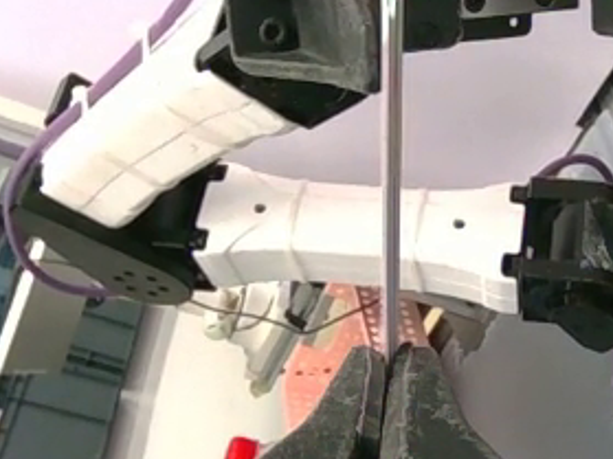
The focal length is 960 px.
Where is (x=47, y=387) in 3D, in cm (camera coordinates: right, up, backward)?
(-70.8, -44.2, -276.8)

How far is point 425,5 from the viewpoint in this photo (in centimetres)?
24.2

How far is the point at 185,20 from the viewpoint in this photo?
0.449 meters

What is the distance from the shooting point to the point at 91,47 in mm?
816

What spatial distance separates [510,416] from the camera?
81.2cm

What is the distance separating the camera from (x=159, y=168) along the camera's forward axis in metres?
0.491

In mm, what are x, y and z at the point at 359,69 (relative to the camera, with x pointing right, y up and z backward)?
(11, 31, -188)

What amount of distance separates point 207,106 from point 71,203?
135mm

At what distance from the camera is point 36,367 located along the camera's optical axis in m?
1.138

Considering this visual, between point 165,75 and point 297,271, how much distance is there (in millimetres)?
167

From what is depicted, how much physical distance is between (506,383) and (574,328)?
31.9 cm

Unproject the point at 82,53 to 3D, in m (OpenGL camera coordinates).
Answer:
(-0.180, 0.144, -0.820)

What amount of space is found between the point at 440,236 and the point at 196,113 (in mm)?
172

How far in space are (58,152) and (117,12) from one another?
1.000 ft

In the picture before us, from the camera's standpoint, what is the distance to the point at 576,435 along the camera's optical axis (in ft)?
2.274

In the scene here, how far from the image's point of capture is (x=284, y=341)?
151.6cm

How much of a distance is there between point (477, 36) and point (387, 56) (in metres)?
0.101

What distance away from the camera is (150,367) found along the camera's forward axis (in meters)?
2.904
